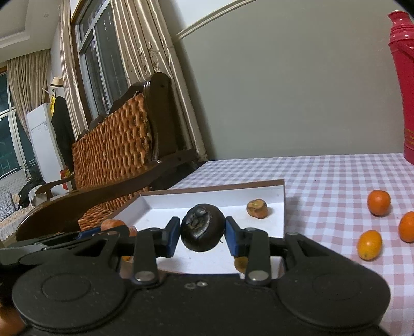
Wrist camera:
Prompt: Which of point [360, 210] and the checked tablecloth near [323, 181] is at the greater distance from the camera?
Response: the checked tablecloth near [323, 181]

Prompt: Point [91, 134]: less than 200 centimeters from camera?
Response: yes

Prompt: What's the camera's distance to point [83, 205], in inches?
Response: 16.4 inches

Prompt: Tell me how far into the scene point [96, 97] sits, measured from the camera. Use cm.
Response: 168.6 centimeters

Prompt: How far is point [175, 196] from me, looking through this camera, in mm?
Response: 404 millimeters

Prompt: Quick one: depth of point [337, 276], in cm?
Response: 4.7 centimeters

